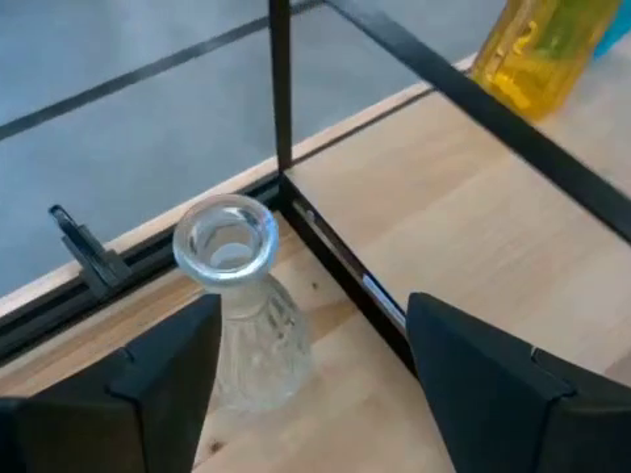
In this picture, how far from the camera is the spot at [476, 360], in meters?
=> 0.077 meters.
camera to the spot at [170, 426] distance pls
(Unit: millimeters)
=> 67 millimeters.
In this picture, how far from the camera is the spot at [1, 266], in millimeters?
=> 1175 millimeters.
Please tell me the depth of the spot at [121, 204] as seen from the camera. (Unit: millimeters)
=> 1307 millimeters.
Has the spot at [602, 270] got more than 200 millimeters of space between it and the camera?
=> Yes.
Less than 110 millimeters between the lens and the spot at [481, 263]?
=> No.
